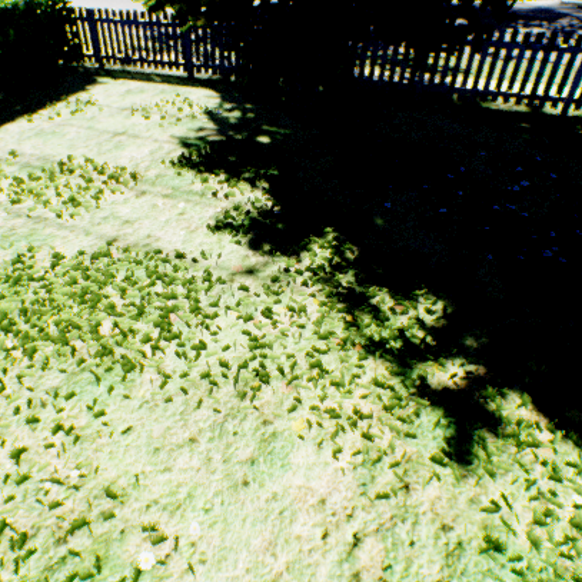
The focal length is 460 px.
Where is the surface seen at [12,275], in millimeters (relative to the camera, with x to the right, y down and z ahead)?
(-2825, -163, 4323)

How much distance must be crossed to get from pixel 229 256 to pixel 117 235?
4.47ft

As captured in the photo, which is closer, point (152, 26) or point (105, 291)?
point (105, 291)

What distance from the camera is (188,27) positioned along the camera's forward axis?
29.4 ft

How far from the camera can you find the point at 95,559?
8.12 feet

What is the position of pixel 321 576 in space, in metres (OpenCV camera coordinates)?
(0.14, 1.54, 2.62)

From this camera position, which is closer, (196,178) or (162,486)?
(162,486)

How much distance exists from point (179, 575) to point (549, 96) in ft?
30.8

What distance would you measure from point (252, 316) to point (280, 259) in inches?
38.2

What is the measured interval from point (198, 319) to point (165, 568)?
1.98 m

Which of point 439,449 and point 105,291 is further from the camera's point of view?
point 105,291

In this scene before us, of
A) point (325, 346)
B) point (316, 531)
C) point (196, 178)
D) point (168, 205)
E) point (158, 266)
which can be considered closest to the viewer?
point (316, 531)

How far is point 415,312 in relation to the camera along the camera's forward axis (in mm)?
4262

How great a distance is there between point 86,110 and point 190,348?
6673mm

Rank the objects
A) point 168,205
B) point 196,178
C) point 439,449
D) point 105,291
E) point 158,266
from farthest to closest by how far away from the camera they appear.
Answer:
point 196,178, point 168,205, point 158,266, point 105,291, point 439,449

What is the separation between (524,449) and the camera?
3.33 m

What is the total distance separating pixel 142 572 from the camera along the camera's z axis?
253cm

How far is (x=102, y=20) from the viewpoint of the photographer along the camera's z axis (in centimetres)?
990

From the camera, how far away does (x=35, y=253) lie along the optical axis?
15.3ft

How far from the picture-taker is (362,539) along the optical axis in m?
2.79

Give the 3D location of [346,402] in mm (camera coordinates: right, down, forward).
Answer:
(388, 810, 3505)

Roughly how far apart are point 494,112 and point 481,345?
6.33 metres

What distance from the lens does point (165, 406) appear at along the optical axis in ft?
11.0
